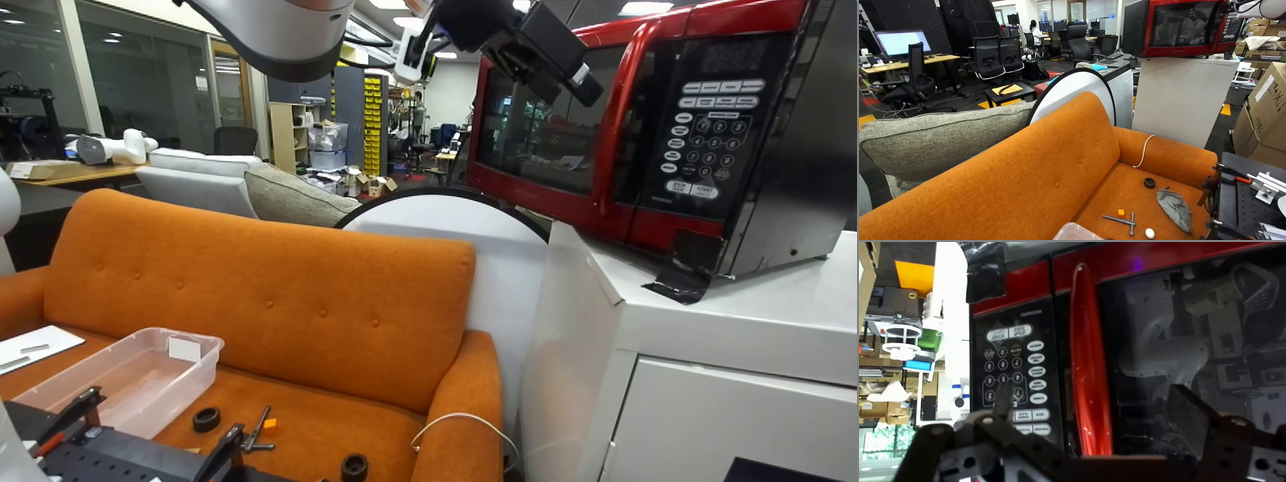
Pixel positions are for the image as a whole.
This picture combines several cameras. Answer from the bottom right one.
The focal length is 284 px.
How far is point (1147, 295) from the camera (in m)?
0.250
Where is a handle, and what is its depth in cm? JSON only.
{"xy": [1088, 366], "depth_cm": 22.7}
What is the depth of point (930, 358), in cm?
322.2
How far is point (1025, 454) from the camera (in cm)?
8.8
